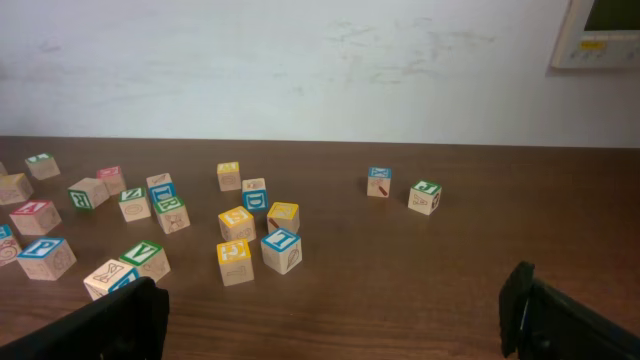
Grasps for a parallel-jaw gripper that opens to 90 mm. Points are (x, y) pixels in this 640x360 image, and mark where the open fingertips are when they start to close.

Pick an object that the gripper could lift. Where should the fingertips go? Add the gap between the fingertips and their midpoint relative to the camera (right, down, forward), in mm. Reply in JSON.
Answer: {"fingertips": [[273, 287], [305, 236]], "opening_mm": 78, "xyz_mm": [-27, 85, 340]}

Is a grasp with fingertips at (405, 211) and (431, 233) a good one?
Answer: No

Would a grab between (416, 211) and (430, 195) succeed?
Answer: Yes

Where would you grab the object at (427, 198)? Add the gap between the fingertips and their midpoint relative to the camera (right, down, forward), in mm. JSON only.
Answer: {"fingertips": [[405, 195], [445, 209]], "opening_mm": 56, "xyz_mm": [142, 31, 429]}

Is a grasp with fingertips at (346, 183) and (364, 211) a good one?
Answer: No

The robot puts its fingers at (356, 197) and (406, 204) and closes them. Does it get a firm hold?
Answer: No

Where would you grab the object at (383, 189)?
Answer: [[366, 194], [393, 183]]

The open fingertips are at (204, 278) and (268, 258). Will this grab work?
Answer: No

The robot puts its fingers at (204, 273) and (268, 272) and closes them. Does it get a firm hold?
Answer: Yes

